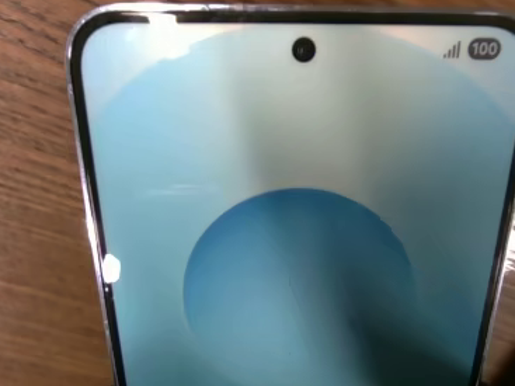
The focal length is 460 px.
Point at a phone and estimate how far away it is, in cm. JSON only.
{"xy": [305, 134], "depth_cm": 6.5}
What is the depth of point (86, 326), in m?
0.108
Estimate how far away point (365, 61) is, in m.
0.061
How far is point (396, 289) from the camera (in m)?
0.075
